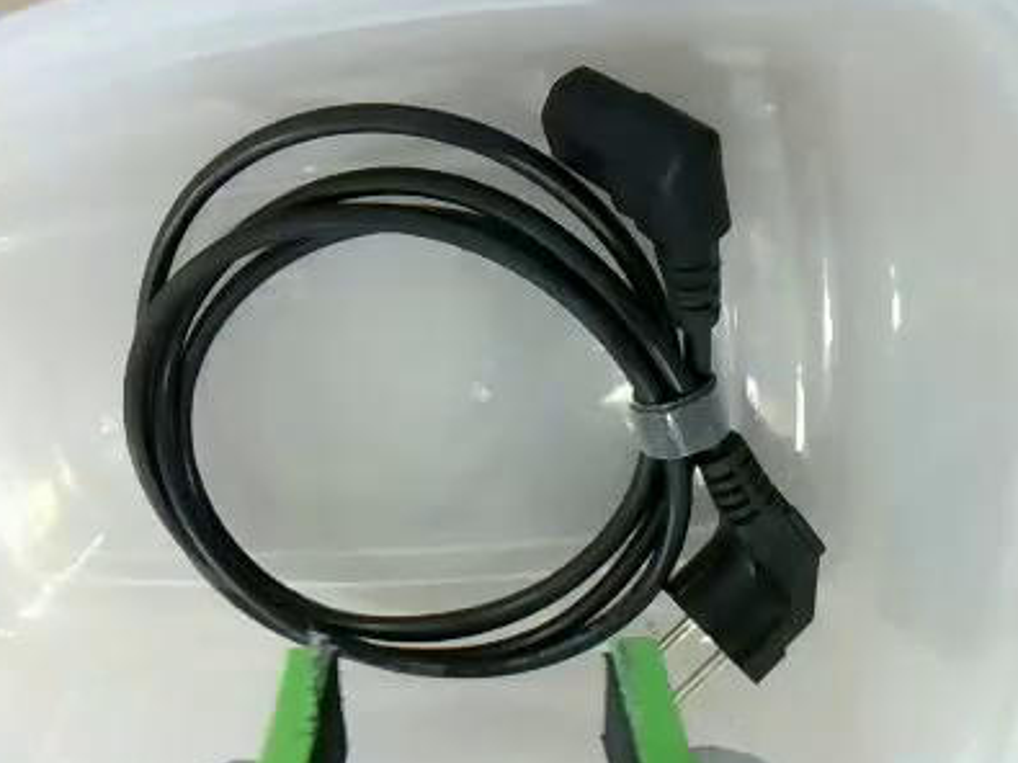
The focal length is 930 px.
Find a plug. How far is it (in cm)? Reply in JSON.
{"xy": [743, 589], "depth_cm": 22.4}
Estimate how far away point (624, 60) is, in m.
0.189
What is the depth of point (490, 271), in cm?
22.7
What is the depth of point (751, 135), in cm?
19.6
